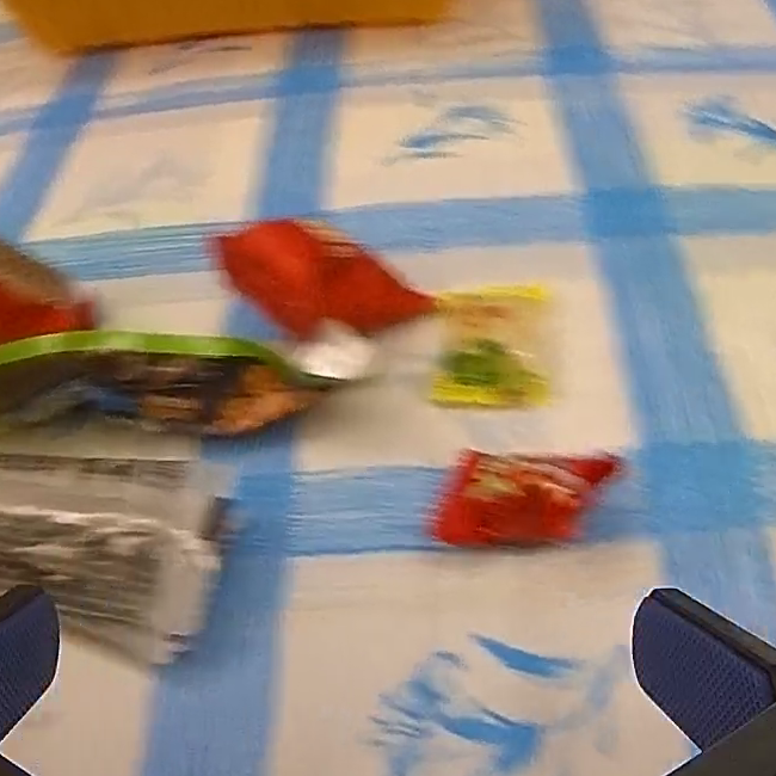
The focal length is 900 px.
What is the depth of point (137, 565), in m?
0.20
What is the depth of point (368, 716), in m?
0.18
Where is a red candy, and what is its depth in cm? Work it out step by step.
Position in the image: (497, 502)
Edge pixels: (440, 497), (590, 501)
Apparent size = √((590 − 440)² + (501 − 497)²) = 150 px
Actual size ≈ 3.5 cm
Depth = focal length × actual size ÷ apparent size = 900 × 3.5 ÷ 150 = 21.0 cm
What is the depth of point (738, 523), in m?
0.20
